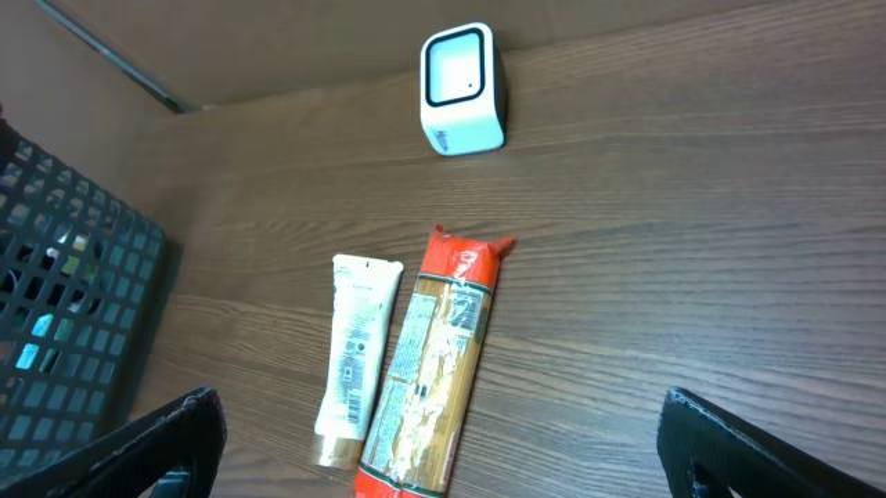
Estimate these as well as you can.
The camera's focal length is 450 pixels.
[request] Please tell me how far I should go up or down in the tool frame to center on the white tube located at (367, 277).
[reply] Move 15.2cm down.
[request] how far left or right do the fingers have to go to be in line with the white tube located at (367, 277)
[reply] Around 7.7cm to the left.
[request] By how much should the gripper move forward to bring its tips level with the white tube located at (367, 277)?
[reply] Around 34.1cm to go.
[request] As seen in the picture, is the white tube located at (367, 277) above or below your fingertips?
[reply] In the picture, the white tube located at (367, 277) is above the fingertips.
